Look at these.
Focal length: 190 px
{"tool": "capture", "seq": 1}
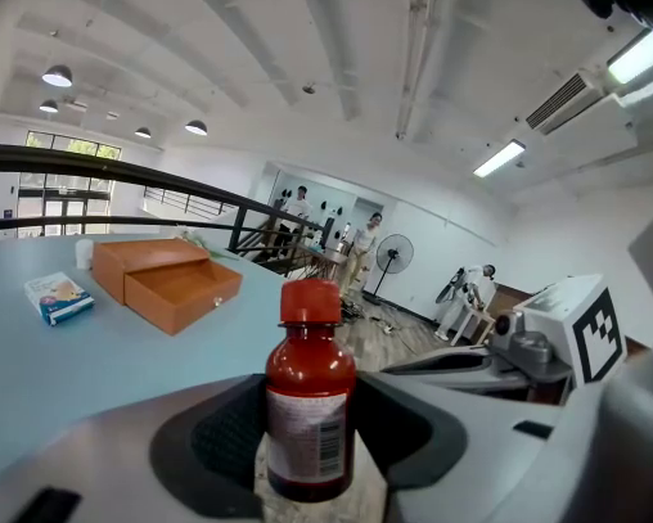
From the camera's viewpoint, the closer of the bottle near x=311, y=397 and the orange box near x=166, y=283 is the bottle.
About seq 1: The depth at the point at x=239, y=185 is 4.70 m.
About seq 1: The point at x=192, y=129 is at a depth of 3.28 m.
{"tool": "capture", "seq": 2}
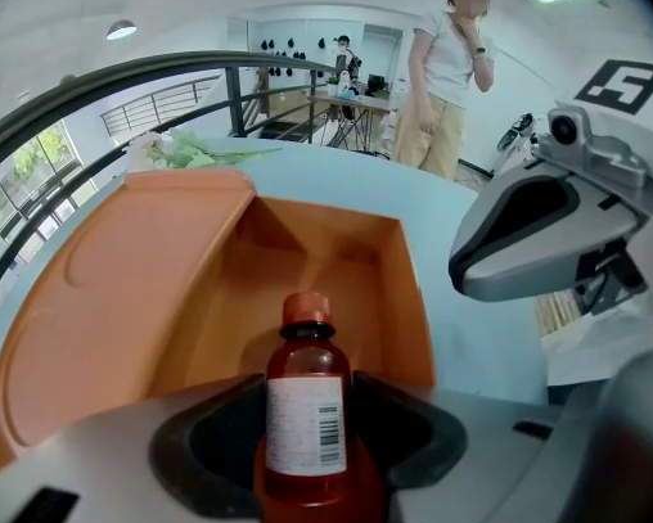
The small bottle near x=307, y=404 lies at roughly 0.07 m from the camera.
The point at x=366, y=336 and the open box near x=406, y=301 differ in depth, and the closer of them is the open box near x=406, y=301.
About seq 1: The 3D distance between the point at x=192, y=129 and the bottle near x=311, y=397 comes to 5.26 m.
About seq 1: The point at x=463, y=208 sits 3.71 m from the camera.
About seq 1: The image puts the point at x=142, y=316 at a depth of 0.24 m.
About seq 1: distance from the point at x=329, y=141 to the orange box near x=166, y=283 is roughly 4.68 m
